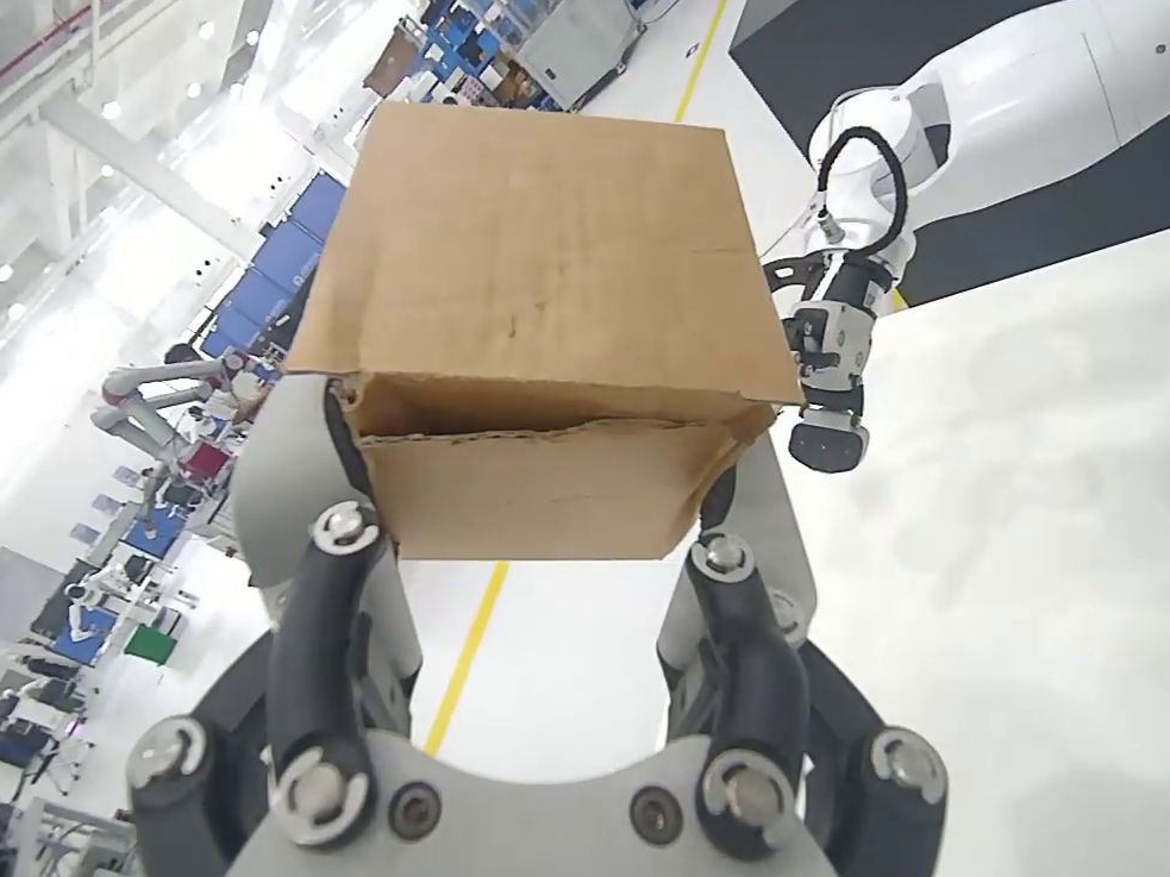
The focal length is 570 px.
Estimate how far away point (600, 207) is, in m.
0.109
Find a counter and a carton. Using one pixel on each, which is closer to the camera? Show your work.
Counter: pixel (1103, 494), depth ≈ 44.7 cm
Carton: pixel (531, 256), depth ≈ 10.0 cm
Compare the depths: 10.0 < 44.7
Answer: carton
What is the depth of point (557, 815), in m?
0.057
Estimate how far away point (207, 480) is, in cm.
301.4
